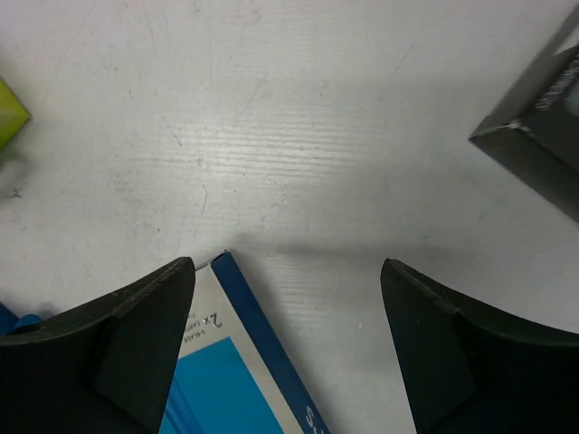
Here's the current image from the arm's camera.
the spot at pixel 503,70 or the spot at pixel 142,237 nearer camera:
spot at pixel 503,70
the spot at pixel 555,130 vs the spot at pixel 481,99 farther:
spot at pixel 481,99
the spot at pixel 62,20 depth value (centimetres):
23.0
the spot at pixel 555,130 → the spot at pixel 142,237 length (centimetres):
23.4
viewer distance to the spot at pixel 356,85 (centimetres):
21.0
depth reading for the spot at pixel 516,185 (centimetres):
20.4
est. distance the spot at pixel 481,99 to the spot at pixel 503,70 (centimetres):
2.0
